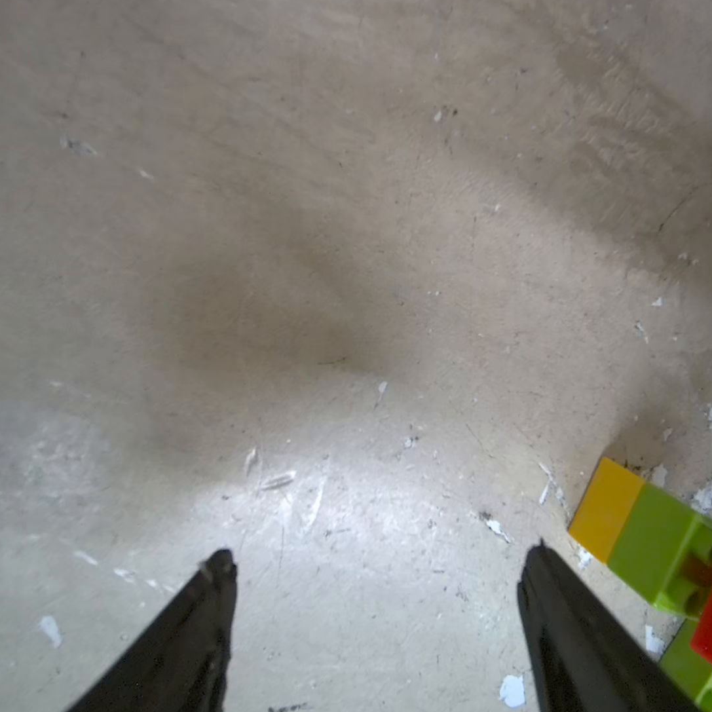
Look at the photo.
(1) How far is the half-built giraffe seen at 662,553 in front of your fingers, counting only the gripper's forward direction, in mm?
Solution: 34 millimeters
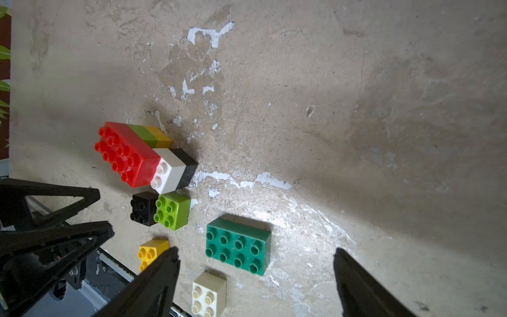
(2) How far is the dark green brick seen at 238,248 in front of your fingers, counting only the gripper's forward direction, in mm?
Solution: 50 millimeters
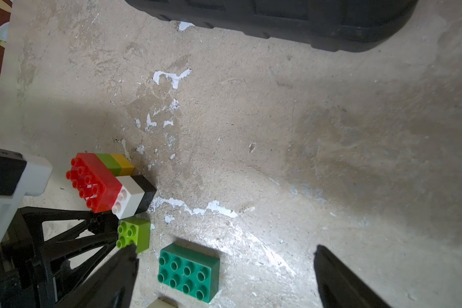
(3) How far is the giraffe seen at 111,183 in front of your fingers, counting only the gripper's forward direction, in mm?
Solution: 109 millimeters
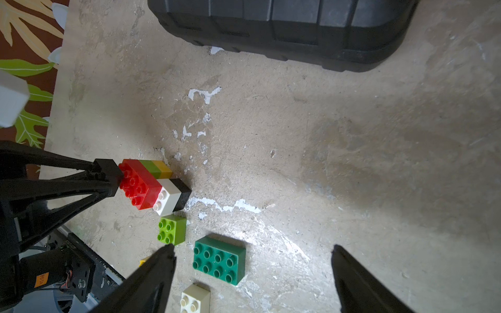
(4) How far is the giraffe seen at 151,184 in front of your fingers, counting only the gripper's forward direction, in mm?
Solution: 118 millimeters
